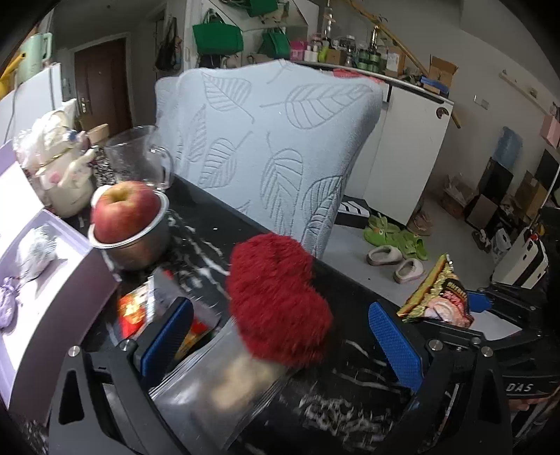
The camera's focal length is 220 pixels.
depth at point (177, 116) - 16.3 inches
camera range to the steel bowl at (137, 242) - 6.5 inches
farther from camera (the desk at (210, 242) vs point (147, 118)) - point (147, 118)
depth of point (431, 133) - 36.7 inches
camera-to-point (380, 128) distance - 43.7 inches
